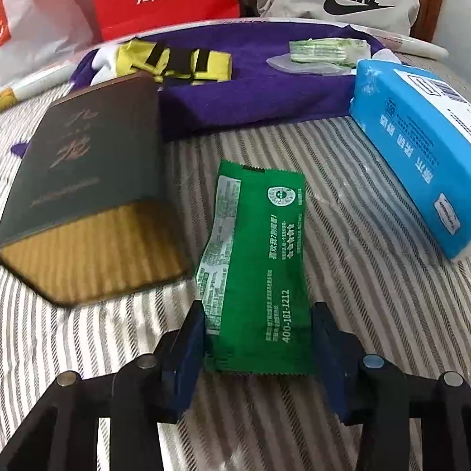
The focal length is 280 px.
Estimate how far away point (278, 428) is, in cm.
9.7
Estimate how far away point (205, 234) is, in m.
0.149
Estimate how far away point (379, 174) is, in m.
0.182
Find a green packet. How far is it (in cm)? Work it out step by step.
Position in the image: (249, 276)
Edges: (198, 269), (303, 265)
Size in pixels = √((303 − 198)² + (269 − 265)²) = 105 px
Real size ≈ 5.1 cm
Depth = focal length × real size ÷ size in pixels = 280 × 5.1 ÷ 105 = 13.6 cm
